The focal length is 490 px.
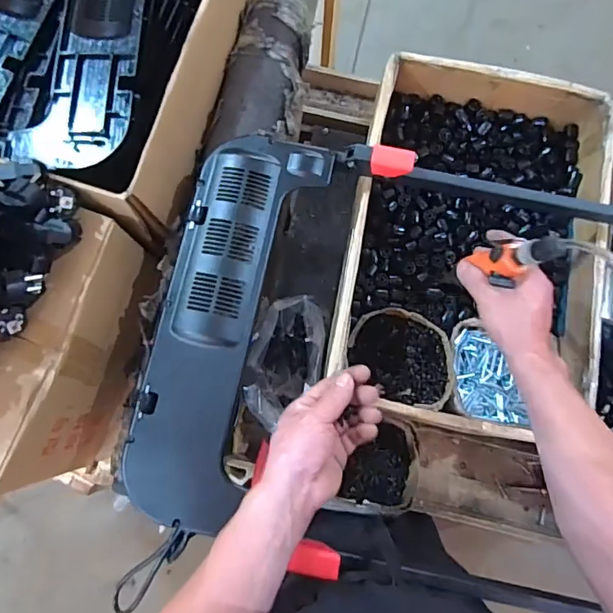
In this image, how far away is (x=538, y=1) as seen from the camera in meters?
1.791

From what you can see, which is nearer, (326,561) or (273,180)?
(326,561)

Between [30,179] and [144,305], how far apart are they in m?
0.200

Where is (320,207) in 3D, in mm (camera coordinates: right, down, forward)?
(24, -180, 863)

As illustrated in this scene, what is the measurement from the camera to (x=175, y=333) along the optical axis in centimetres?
59.1

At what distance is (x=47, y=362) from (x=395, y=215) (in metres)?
0.540

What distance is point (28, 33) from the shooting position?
0.706m

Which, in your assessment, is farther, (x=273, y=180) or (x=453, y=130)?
(x=453, y=130)

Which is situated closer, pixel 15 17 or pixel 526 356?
pixel 526 356

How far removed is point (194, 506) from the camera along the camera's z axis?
1.864 ft

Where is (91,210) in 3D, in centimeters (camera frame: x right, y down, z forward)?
(-26.2, -11.9, 59.2)

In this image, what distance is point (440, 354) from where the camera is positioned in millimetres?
749

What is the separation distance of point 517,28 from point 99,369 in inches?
73.11

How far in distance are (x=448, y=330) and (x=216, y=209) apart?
15.80 inches

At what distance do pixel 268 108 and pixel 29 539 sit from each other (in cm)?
148.4

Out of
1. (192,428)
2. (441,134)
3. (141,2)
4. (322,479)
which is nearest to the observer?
(322,479)

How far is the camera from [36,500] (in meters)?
1.526

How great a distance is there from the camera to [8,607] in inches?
58.49

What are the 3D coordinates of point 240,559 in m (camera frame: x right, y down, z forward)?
(-0.059, 0.222, 0.453)

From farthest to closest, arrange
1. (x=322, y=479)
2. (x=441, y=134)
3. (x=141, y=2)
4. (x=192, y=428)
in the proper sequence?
1. (x=441, y=134)
2. (x=141, y=2)
3. (x=192, y=428)
4. (x=322, y=479)

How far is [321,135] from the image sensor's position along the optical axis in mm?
901

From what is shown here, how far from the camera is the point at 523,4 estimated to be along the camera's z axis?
68.90 inches

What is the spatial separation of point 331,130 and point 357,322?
38.7 cm
